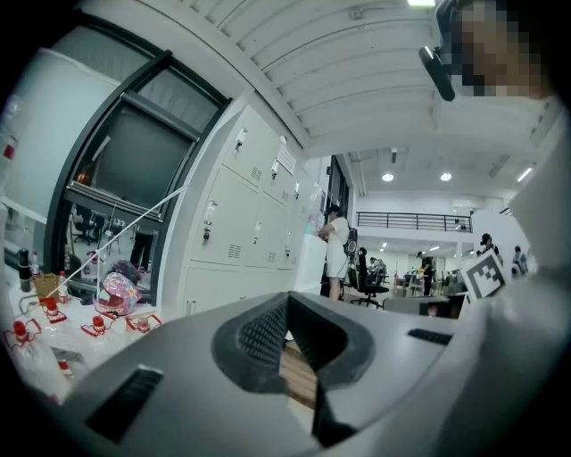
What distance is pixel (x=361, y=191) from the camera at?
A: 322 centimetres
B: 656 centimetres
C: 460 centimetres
B
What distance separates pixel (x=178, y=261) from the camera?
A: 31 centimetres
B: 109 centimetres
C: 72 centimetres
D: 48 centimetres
D
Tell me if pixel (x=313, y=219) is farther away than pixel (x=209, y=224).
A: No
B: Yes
B
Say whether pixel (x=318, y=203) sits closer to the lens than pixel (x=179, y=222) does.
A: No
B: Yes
A
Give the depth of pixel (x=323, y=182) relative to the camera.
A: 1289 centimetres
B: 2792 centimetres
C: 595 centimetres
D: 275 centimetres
D
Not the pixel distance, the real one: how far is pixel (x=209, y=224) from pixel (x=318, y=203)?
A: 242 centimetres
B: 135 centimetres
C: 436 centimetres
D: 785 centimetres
B
